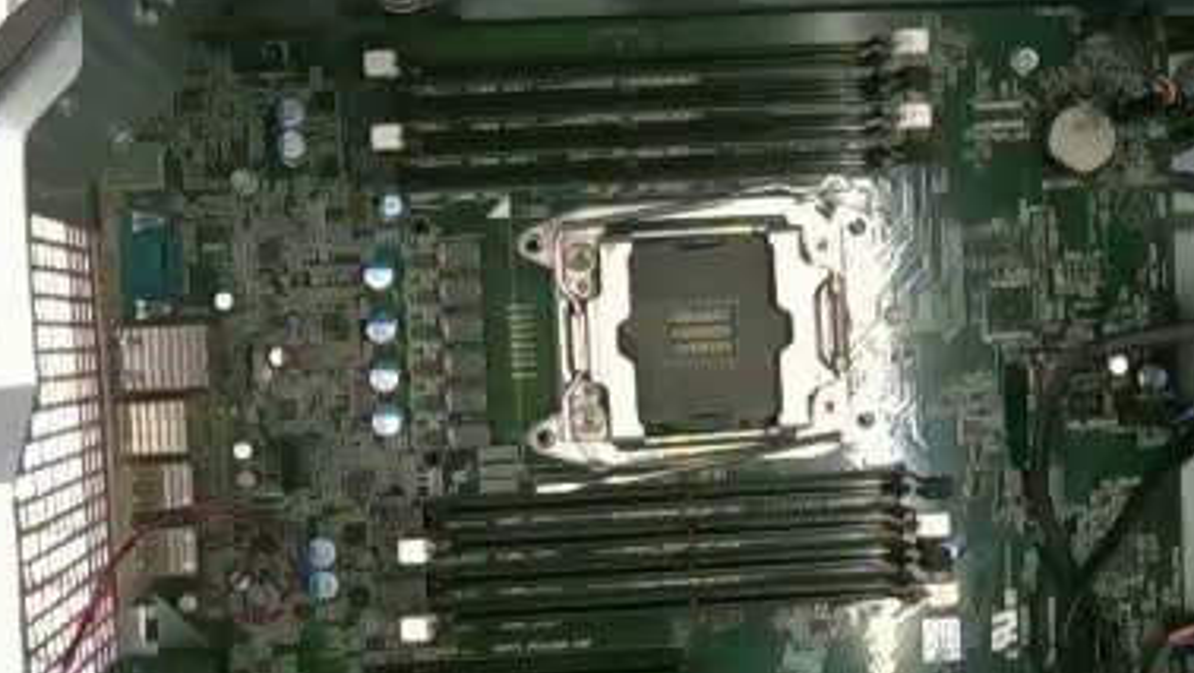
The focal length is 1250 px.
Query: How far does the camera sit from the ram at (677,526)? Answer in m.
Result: 0.365m
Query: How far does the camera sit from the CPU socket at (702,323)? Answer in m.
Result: 0.362m
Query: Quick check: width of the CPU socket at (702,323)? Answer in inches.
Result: 3.3in
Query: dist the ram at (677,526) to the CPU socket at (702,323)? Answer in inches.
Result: 2.3in
